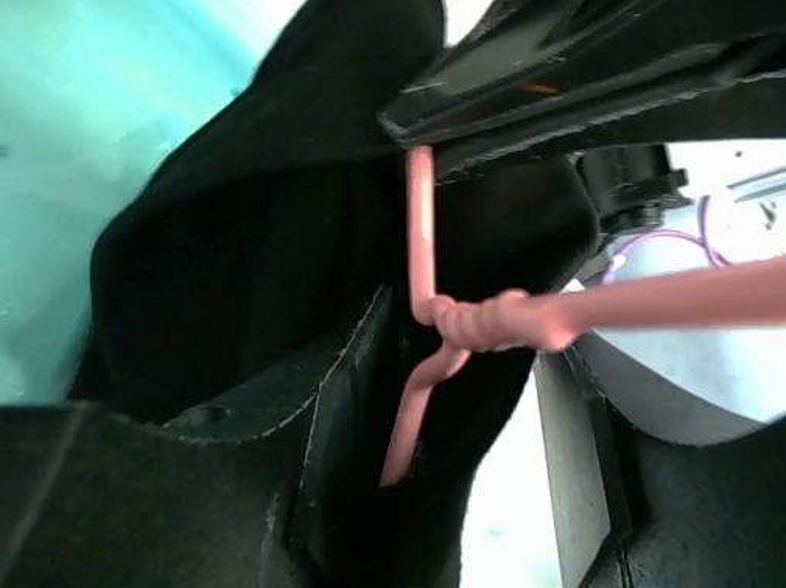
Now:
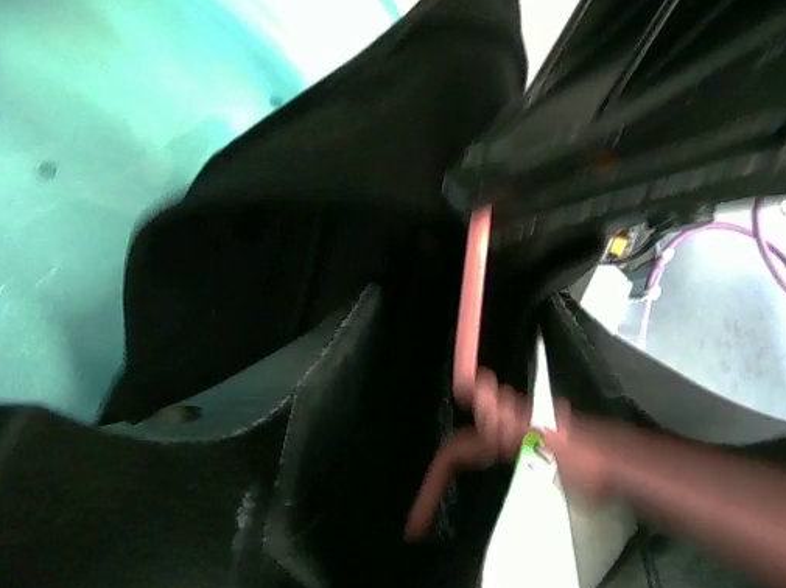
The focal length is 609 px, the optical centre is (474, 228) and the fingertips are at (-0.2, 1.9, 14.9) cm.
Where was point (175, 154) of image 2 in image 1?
[130, 148]
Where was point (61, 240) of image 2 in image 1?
[8, 231]
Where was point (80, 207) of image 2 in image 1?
[30, 199]
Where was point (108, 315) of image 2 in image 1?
[55, 314]
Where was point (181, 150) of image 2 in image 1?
[137, 143]
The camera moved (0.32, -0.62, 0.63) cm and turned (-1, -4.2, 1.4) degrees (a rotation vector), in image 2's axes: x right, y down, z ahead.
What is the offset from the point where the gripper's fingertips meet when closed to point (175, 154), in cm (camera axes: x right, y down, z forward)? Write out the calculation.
In image 1: (130, 148)
Lens distortion: small
Corrected for the turn = (130, 148) rotated by (1, 4.2, -1.4) degrees = (184, 148)
Shift in x = 184 - 175 = 9 px, too small to triangulate
Estimated depth ≈ 34.7 cm
Right of the camera ≈ -17.2 cm
Down from the camera ≈ -4.2 cm
Offset = (right, down, depth) - fingertips = (-17.2, -4.2, 34.7) - (-0.2, 1.9, 14.9) = (-17.0, -6.1, 19.8) cm
Between the fingers? no
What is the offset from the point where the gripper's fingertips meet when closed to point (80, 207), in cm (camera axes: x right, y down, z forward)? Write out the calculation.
In image 1: (30, 199)
Lens distortion: small
Corrected for the turn = (30, 199) rotated by (1, 4.2, -1.4) degrees = (94, 200)
Shift in x = 94 - 80 = 14 px
Pixels from centre = 94 - 474 = -380 px
Depth = (focal length * move right - pixels from centre * move ahead) / shift = (609 * 0.32 - (-380) * 0.63) / 14 = (194.88 - (-239.4)) / 14 = 434.28 / 14 = 31.0 cm
Right of the camera ≈ -20.3 cm
Down from the camera ≈ -1.1 cm
Offset = (right, down, depth) - fingertips = (-20.3, -1.1, 31.0) - (-0.2, 1.9, 14.9) = (-20.1, -3.0, 16.1) cm
Between the fingers? no
